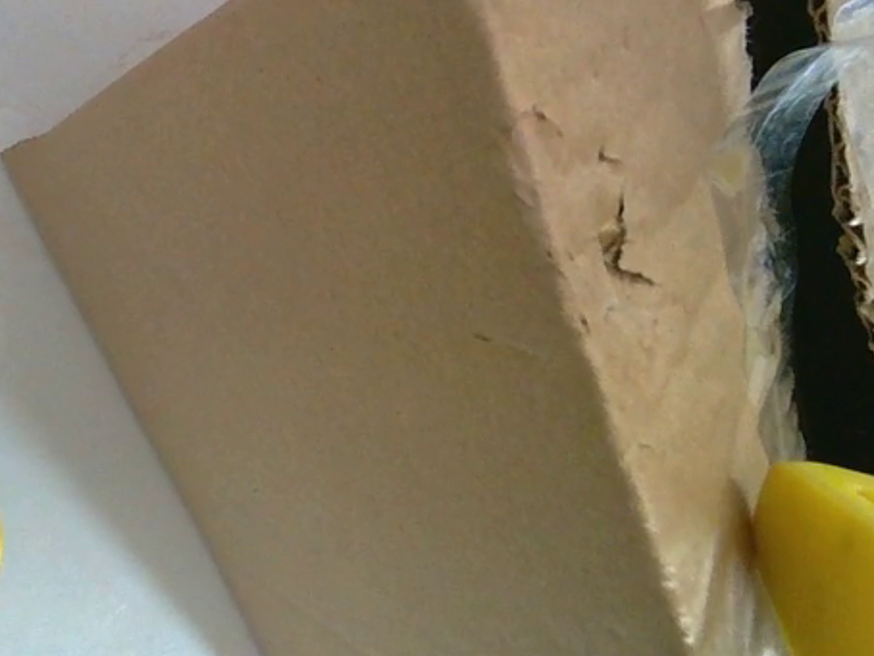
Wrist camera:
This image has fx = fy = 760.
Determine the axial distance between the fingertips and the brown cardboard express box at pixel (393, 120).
0.7 cm
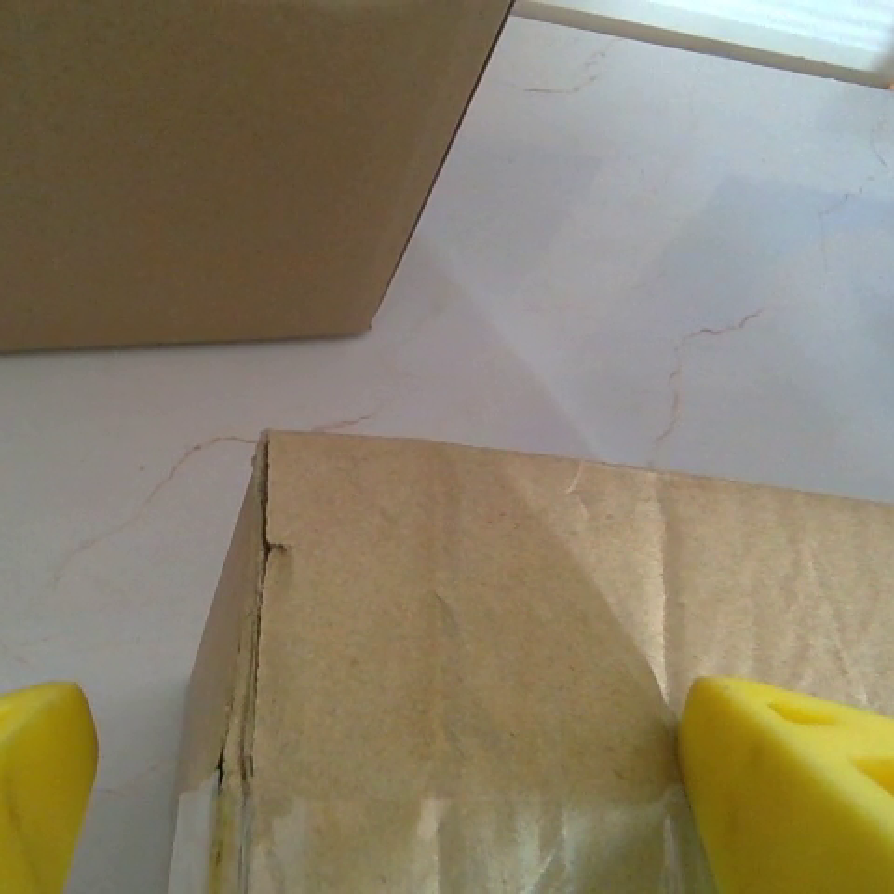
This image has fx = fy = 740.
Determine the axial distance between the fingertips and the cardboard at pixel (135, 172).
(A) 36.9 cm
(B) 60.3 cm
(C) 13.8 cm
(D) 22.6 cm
C
